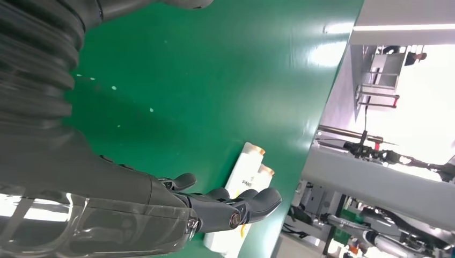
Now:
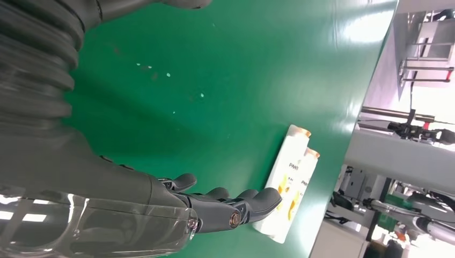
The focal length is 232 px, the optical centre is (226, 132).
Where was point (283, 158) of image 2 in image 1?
[236, 175]
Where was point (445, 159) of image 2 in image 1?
[389, 177]
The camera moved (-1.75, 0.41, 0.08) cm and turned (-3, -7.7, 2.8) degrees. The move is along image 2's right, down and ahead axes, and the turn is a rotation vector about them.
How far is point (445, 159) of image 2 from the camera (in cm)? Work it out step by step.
Match in image 1: (389, 177)
Lens distortion: small
Corrected for the turn = (389, 177) rotated by (3, 7.7, -2.8) degrees = (441, 159)
Shift in x = 441 - 445 = -4 px, too small to triangulate
Depth by eye: about 112.4 cm
